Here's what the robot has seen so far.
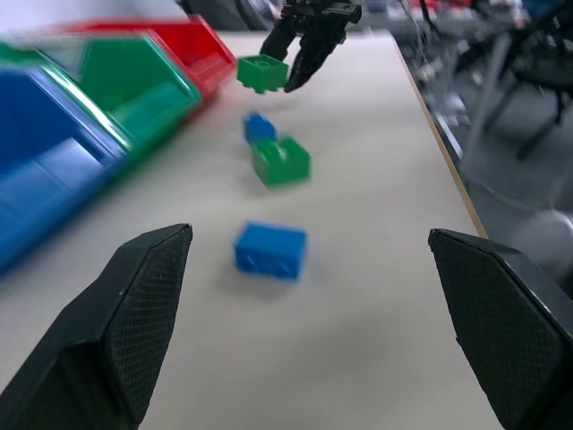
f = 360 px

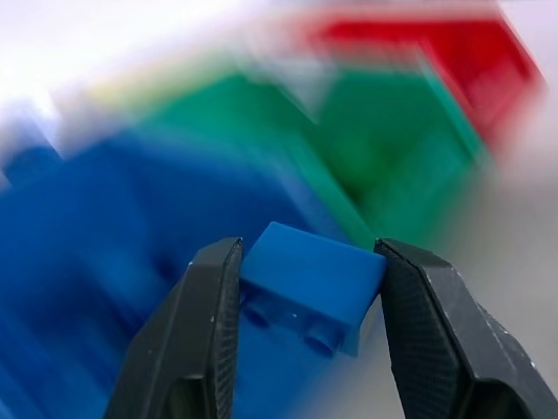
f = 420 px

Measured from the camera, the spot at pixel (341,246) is 98 millimetres away.
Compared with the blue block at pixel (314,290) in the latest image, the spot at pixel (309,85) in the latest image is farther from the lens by 190 millimetres.
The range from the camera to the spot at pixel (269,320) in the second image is 99 millimetres.
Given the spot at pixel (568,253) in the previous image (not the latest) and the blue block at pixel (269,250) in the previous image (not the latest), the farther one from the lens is the spot at pixel (568,253) in the previous image (not the latest).
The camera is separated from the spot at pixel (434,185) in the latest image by 208 millimetres.
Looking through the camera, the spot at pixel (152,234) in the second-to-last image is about 85 millimetres away.
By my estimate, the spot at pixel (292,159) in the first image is 234 millimetres from the camera.
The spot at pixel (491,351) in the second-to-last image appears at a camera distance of 71 millimetres.
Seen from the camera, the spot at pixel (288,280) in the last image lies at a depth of 92 millimetres.
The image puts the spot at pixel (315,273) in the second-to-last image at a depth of 170 millimetres.
